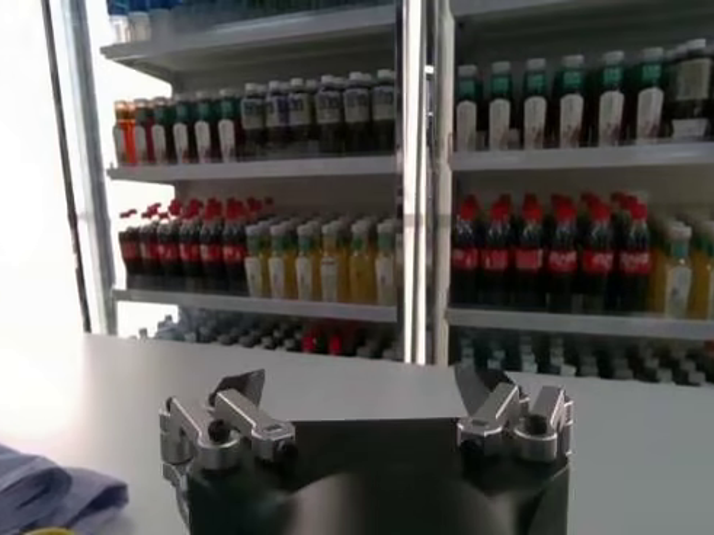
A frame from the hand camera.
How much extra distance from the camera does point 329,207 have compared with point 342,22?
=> Roughly 40 centimeters farther from the camera.
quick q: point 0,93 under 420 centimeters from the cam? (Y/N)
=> Y
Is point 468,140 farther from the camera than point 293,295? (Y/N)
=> N
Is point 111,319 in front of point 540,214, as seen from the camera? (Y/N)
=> N
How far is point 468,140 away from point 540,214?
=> roughly 23 centimeters
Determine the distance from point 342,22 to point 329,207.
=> approx 56 centimeters
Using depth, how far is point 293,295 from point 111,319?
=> Just about 140 centimeters.
